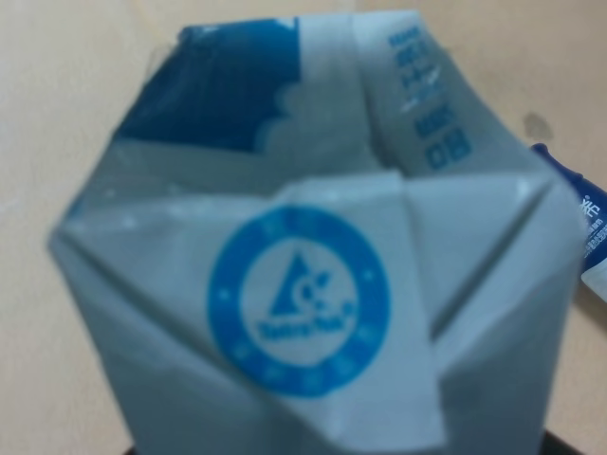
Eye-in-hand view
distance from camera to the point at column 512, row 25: 383 mm
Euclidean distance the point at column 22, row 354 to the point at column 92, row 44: 182 mm
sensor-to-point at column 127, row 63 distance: 339 mm
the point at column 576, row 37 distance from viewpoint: 383 mm
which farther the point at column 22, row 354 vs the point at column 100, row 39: the point at column 100, row 39
